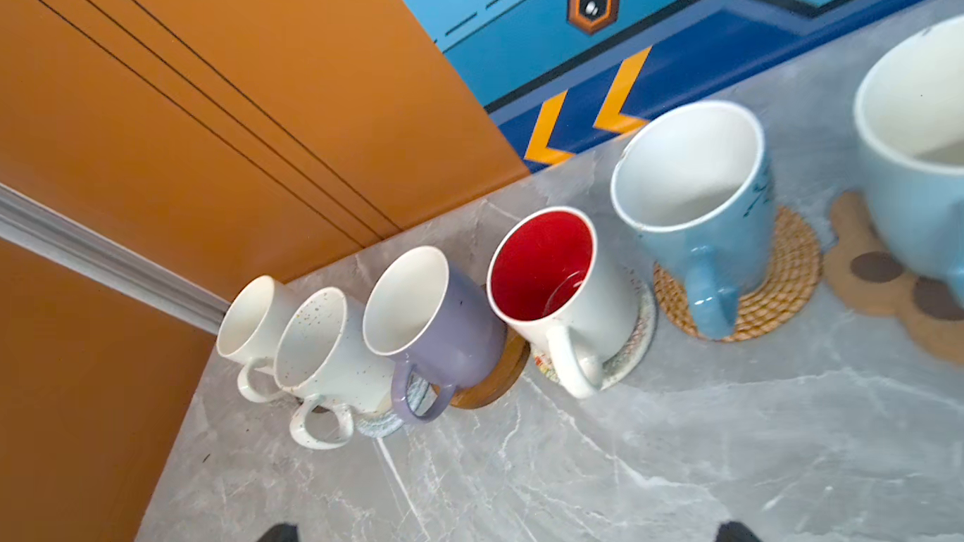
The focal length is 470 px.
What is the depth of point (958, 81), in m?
0.221
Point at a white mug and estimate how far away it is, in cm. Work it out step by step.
Location: (241, 347)
Opposite edges: (245, 398), (267, 276)
Apparent span = sqrt((267 - 245)^2 + (398 - 276)^2) = 124 px
Real span ≈ 11.4 cm
Distance = focal length * real span / apparent span = 470 * 11.4 / 124 = 43.2 cm
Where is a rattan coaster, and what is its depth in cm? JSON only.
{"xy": [785, 291], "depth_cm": 30.2}
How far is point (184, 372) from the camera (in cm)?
75.0
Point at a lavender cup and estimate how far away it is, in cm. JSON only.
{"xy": [433, 326], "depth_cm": 33.6}
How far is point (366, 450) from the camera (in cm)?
44.9
